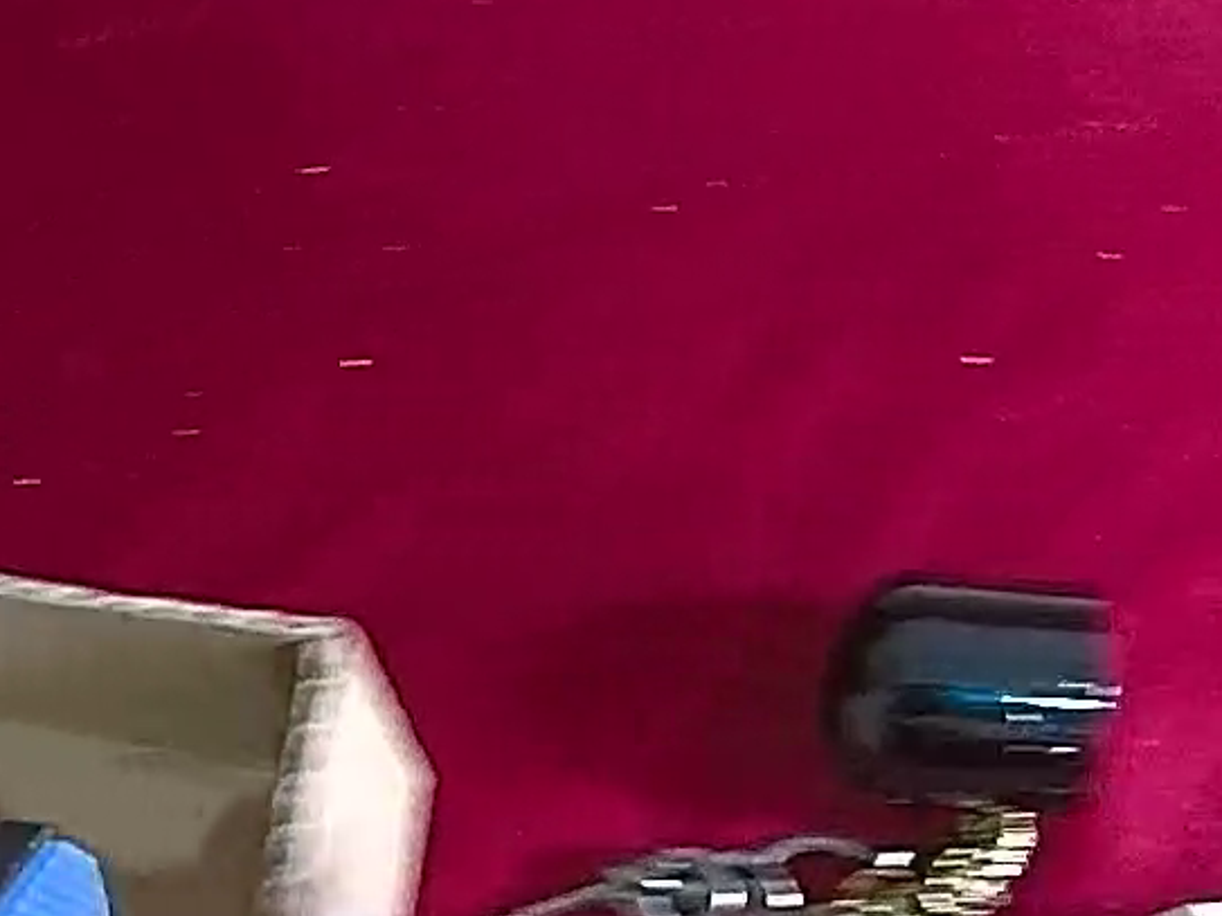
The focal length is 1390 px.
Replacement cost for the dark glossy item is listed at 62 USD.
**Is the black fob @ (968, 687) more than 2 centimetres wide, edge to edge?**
yes

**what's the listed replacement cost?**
62 USD

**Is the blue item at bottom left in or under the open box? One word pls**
In

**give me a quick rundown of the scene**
Blurry view of a magenta surface with small light specks. There's part of a pale open-topped container and a bit of something blue at lower left. A glossy dark item sits at lower right, with gold and silver metal links by the bottom edge.

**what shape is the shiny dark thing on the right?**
It's roughly a rectangle with rounded corners on its left side.

